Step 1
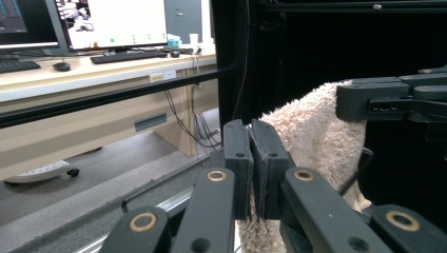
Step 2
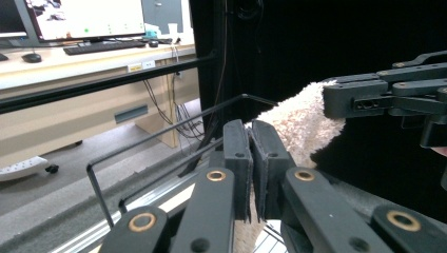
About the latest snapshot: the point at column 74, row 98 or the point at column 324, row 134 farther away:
The point at column 74, row 98
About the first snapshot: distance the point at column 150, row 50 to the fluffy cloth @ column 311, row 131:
158.7 centimetres
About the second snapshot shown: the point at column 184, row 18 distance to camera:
475.5 centimetres
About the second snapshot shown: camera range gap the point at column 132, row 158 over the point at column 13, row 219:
45.8 centimetres
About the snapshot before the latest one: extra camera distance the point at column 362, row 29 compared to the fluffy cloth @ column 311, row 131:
79.8 centimetres
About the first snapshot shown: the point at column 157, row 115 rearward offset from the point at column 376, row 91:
130.4 centimetres
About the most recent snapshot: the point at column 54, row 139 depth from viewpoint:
114.7 centimetres
